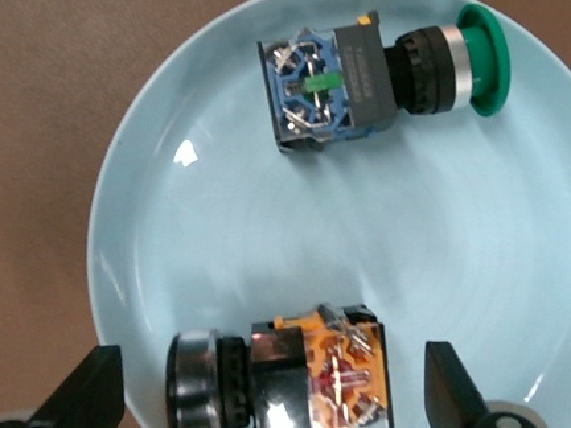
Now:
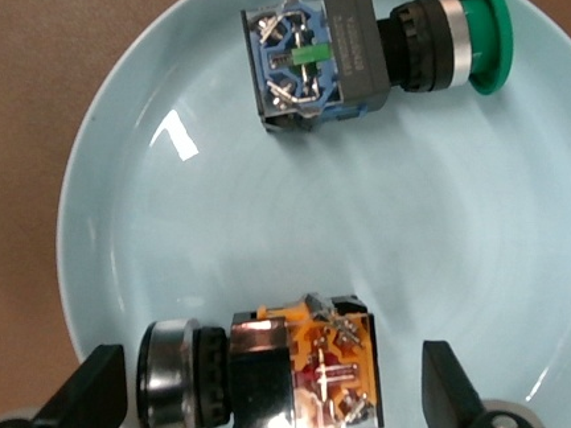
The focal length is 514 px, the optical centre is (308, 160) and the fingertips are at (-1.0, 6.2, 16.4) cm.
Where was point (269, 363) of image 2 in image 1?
[287, 370]
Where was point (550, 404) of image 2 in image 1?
[548, 405]
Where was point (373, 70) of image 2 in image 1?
[381, 97]
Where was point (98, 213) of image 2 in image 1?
[123, 231]
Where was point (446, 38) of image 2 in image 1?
[448, 66]
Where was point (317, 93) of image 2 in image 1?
[329, 118]
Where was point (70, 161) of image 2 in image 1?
[98, 185]
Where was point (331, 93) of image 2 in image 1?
[342, 118]
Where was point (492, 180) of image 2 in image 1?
[491, 195]
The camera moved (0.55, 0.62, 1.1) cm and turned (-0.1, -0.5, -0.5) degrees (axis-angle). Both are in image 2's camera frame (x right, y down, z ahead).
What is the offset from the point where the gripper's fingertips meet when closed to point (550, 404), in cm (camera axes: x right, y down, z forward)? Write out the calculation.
Match in image 1: (548, 405)
Lens distortion: small
With the camera's turn undone = (548, 405) rotated by (0.1, 0.5, 0.5) degrees = (551, 407)
Parallax in y = 407 - 404 = 3 px, too small to triangulate
Estimated depth ≈ 16.7 cm
Right of the camera ≈ 8.0 cm
Down from the camera ≈ 8.1 cm
From the fingertips = (right, down, depth) - fingertips = (8.0, 8.1, 16.7) - (-1.0, 6.2, 16.4) = (9.0, 1.9, 0.3) cm
Between the fingers? no
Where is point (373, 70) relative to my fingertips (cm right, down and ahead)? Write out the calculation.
Match in image 1: (381, 97)
Lens distortion: small
With the camera's turn undone = (381, 97) rotated by (0.1, 0.5, 0.5) degrees = (386, 97)
Parallax in y = 97 - 70 = 27 px
Pixels from centre = 97 - 160 = -63 px
Depth = (focal length × move down - pixels from centre × move ahead) / parallax = (514 × 0.62 - (-63) × 1.1) / 27 = (318.68 - (-69.3)) / 27 = 387.98 / 27 = 14.4 cm
Right of the camera = (x - centre x) × depth / focal length = (373 - 308) × 14.4 / 514 = 1.8 cm
Down from the camera = (y - centre y) × depth / focal length = (70 - 160) × 14.4 / 514 = -2.5 cm
From the fingertips = (right, down, depth) - fingertips = (1.8, -2.5, 14.4) - (-1.0, 6.2, 16.4) = (2.8, -8.7, -2.0) cm
Between the fingers? no
